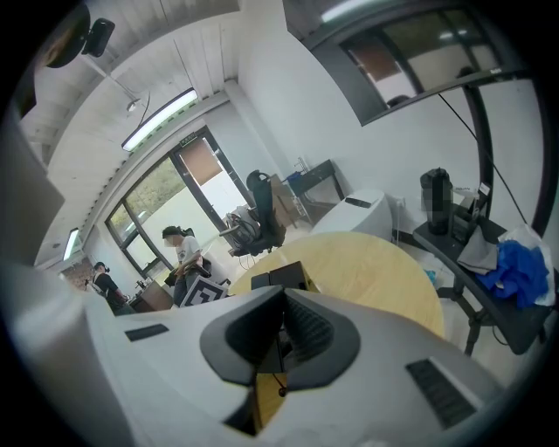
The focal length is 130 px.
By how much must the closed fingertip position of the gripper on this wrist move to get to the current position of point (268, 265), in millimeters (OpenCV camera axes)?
(-43, 111, 359)

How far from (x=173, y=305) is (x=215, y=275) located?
1.127 m

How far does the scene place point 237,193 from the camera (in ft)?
7.722

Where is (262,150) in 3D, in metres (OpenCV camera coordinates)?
(-0.325, -1.153, 1.987)

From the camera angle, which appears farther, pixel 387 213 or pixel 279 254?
pixel 387 213

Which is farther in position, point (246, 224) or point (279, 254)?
point (246, 224)

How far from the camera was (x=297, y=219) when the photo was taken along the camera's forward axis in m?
2.073

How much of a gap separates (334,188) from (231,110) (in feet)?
7.070

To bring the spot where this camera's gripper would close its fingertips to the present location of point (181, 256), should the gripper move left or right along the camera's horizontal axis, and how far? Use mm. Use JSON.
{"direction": "left", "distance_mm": 1193}

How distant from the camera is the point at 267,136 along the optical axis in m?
1.728

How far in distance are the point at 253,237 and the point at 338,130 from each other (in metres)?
1.190

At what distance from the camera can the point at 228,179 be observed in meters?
2.252

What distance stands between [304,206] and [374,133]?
0.770 m

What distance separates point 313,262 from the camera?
35.4 cm

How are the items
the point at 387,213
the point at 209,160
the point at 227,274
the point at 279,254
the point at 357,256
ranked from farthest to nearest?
the point at 209,160 > the point at 227,274 > the point at 387,213 > the point at 279,254 > the point at 357,256

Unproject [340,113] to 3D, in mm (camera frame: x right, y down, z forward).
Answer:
(395, -733, 710)

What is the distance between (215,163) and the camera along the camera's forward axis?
211.8 centimetres

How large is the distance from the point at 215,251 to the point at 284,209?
4.302 ft

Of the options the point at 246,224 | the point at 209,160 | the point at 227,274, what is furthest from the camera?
the point at 209,160

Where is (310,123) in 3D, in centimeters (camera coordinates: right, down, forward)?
(25.1, -87.2, 100.5)

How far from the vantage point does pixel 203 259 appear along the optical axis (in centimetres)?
150.1

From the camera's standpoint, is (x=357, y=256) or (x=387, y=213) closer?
(x=357, y=256)

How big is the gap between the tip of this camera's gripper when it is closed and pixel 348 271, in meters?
0.224

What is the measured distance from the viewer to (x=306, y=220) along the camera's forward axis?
1421 millimetres

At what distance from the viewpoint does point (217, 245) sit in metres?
2.220

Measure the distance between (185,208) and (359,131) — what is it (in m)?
2.740

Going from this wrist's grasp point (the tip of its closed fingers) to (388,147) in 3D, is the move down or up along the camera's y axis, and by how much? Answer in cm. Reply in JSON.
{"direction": "up", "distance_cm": 48.2}
